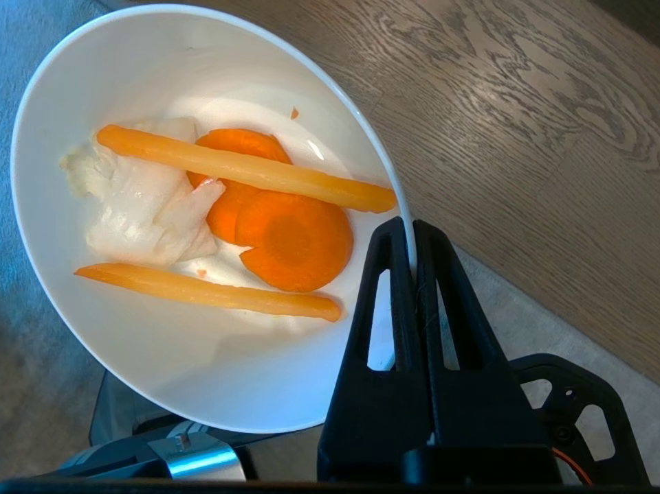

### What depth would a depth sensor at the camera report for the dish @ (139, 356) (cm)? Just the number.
16.1

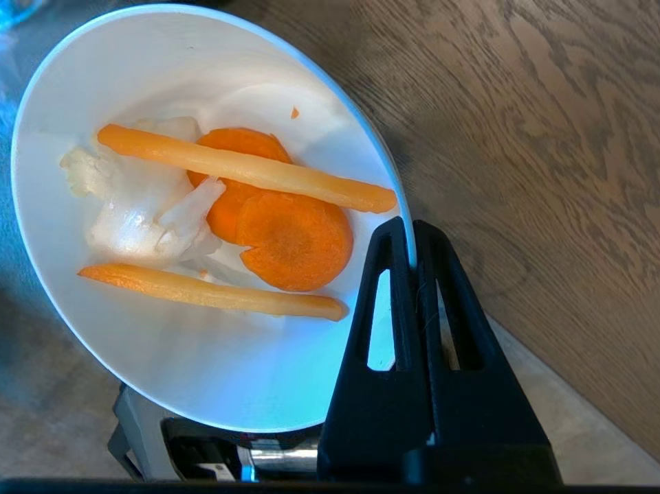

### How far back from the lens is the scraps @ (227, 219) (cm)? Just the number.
15.3

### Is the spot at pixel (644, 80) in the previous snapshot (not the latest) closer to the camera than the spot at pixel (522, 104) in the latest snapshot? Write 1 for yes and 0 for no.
0

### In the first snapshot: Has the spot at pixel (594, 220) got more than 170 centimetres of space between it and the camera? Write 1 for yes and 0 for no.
0

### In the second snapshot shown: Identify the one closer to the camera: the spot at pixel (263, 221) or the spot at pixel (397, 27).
spot at pixel (263, 221)

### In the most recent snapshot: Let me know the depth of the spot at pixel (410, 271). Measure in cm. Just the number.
10.3

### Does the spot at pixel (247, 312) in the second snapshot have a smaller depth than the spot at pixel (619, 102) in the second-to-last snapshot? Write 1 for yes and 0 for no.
1

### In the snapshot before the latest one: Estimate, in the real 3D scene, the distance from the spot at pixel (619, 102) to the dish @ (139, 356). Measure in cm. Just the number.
76.8

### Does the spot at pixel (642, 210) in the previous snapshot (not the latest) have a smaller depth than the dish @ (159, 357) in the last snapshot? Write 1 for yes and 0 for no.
0

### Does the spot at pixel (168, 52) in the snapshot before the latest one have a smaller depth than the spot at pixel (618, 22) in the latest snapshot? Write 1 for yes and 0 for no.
1

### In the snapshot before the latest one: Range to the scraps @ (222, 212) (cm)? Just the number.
16.2

